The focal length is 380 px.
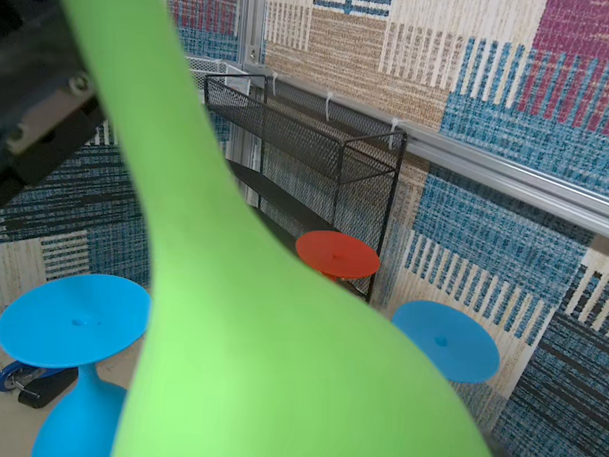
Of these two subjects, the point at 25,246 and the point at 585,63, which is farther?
the point at 25,246

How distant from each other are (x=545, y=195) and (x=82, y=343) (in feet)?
1.393

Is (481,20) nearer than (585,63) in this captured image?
No

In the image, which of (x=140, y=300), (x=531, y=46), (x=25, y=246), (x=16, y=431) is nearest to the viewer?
(x=140, y=300)

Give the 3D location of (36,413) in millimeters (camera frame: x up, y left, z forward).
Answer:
(-222, 341, 505)

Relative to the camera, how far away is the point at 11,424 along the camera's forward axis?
0.488 meters

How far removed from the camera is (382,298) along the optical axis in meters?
0.645

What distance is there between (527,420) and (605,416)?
9.2 cm

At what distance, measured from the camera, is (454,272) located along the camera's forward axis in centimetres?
54.0

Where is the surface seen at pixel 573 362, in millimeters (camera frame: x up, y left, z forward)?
(-151, -324, 441)

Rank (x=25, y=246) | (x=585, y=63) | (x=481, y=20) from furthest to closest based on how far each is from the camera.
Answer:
(x=25, y=246) → (x=481, y=20) → (x=585, y=63)

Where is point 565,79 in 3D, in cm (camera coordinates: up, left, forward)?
(14.7, -27.6, 39.6)

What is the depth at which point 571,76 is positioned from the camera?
0.392 metres

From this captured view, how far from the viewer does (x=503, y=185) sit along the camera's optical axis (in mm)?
414

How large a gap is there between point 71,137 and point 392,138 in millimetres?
436

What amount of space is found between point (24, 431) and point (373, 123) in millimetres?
575

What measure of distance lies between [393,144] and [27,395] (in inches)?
22.08

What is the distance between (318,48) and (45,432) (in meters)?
0.595

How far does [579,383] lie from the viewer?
1.444ft

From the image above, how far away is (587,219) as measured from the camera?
1.187ft

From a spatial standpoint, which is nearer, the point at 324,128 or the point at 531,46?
the point at 531,46

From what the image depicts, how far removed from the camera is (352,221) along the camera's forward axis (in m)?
0.663

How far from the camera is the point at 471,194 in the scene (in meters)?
0.502
